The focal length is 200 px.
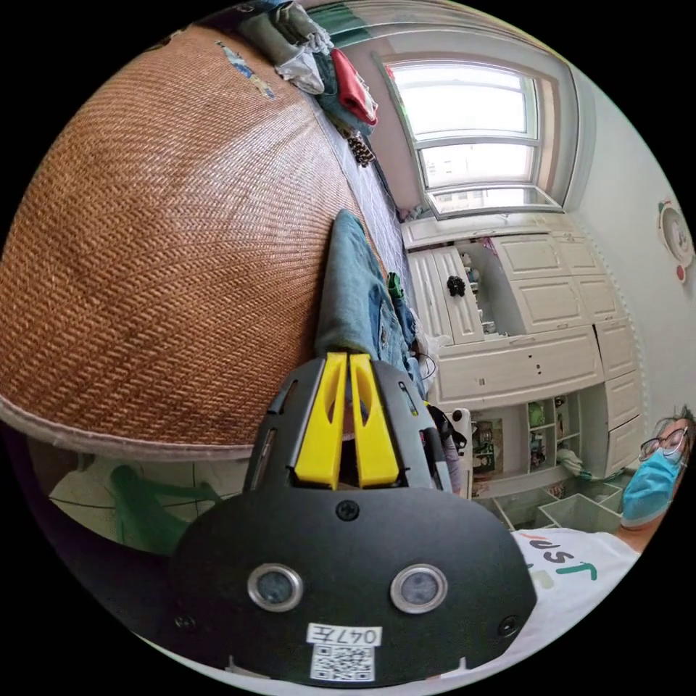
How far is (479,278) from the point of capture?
314.2cm

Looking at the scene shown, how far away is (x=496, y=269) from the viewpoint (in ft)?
8.38

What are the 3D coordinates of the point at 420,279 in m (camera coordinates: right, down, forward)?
(1.051, -1.102, 2.827)

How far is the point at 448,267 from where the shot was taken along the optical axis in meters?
2.71

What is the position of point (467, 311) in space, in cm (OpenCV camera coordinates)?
(160.0, -56.8, 245.9)

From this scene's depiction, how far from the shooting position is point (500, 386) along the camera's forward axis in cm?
207.9

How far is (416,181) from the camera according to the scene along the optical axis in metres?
2.68

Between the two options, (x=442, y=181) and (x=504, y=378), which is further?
(x=442, y=181)

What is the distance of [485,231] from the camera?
2498 mm

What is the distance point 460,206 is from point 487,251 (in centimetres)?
94.6

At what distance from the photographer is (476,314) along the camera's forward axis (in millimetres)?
2407

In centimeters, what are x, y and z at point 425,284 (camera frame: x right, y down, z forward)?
(110.7, -100.9, 277.8)

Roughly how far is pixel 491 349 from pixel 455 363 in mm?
524

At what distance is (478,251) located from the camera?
2.83 meters

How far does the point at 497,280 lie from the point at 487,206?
4.595 ft

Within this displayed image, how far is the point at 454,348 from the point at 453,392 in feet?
1.82

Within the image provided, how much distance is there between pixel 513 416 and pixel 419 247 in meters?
3.27

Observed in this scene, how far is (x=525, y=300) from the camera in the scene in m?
2.15

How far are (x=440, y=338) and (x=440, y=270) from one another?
43.55 inches

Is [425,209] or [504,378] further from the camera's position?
[425,209]
